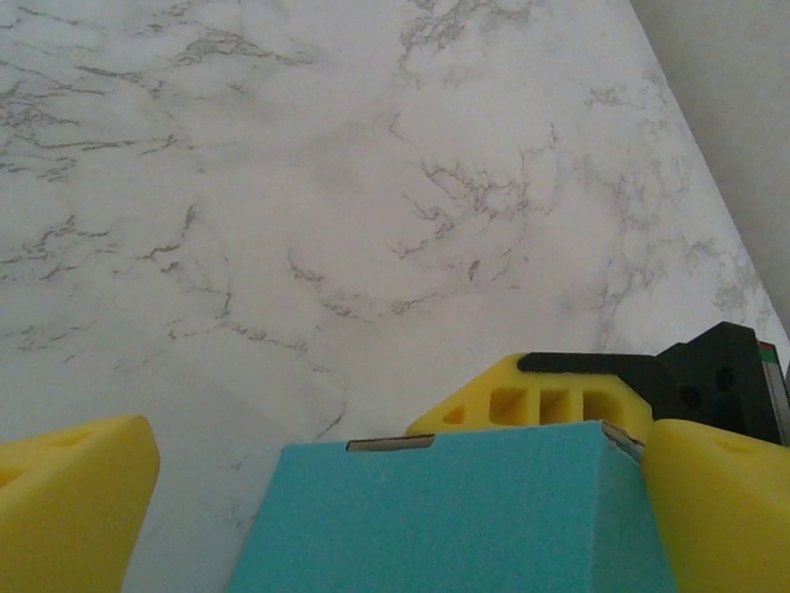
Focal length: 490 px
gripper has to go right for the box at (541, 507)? Yes.
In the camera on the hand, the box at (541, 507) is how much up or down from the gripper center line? 1.5 cm down.
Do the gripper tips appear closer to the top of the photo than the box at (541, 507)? Yes.
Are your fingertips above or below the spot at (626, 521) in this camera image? Above.
